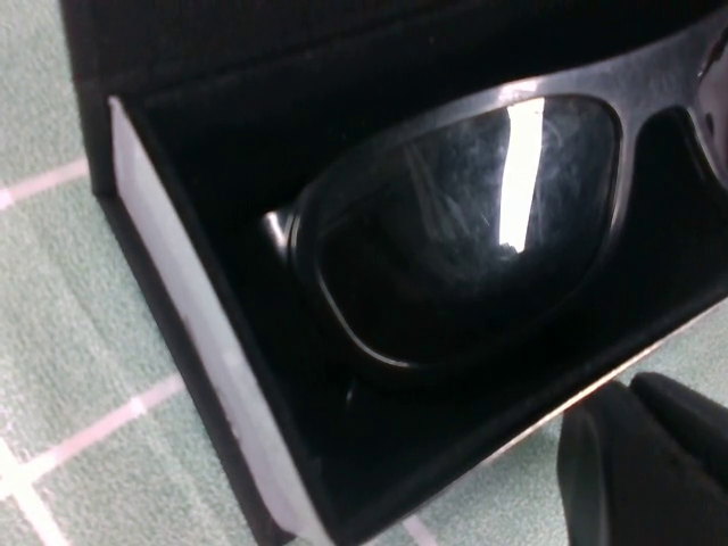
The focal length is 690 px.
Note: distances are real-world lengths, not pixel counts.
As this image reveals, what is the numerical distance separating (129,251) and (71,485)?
0.038m

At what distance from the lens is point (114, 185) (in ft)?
0.373

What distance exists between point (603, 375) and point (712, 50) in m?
0.064

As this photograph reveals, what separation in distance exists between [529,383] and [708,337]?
0.073m

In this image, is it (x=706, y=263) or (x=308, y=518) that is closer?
(x=308, y=518)

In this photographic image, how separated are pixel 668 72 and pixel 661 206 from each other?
0.078 ft

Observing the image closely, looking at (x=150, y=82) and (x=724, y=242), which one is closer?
(x=150, y=82)

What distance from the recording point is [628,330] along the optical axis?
0.104 meters

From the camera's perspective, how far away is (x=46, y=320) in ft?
0.368

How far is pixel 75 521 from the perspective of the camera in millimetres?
106

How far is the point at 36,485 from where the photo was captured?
106 mm

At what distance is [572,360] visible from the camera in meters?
0.101

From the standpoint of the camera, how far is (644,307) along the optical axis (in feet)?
0.349

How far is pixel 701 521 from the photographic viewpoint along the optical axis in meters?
0.071

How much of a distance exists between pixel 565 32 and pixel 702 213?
0.124 feet

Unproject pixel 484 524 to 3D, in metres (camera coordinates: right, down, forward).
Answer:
(0.022, 0.043, 0.125)

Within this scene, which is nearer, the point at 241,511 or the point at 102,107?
the point at 102,107

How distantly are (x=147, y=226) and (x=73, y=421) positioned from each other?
3.3 centimetres

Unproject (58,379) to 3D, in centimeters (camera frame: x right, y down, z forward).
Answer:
(-4.8, 1.4, 11.1)

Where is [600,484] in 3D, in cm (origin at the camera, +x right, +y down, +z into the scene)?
(2.9, 2.3, 8.3)

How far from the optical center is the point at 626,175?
11.4 cm
